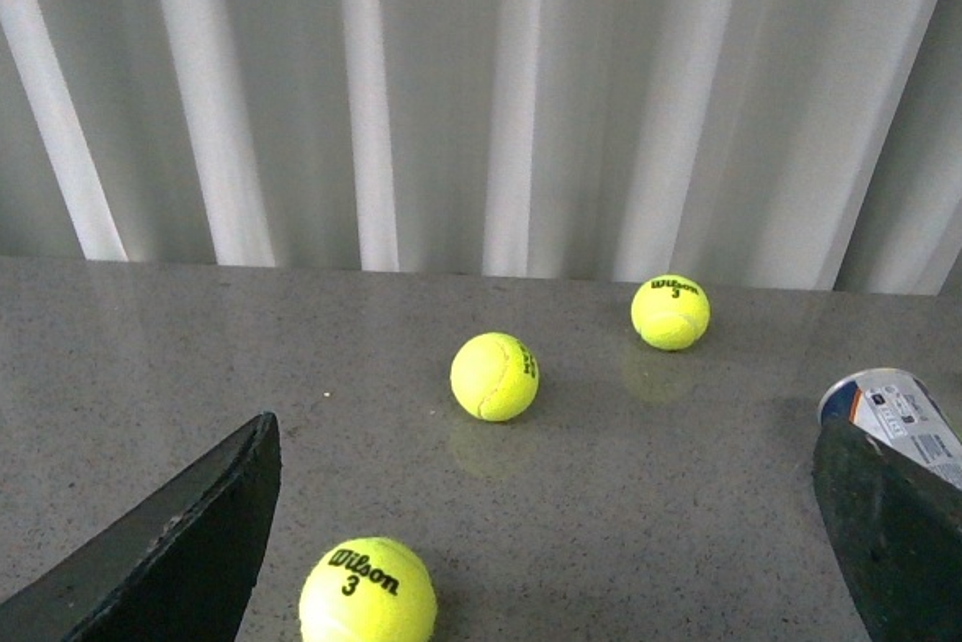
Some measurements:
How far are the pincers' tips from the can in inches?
15.2
